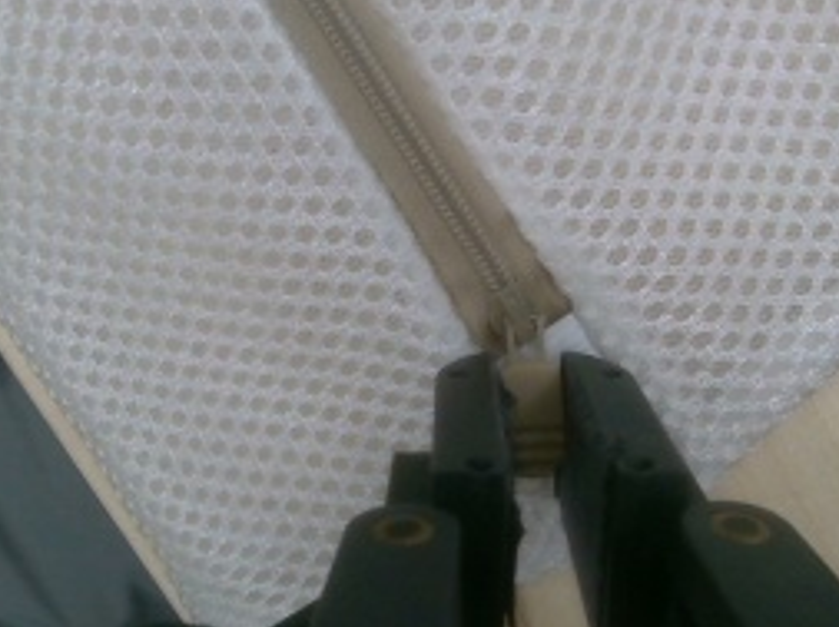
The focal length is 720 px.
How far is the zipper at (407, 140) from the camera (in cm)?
12.0
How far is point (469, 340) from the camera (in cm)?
11.1
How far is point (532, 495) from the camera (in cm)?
10.7
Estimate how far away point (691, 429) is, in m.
0.127
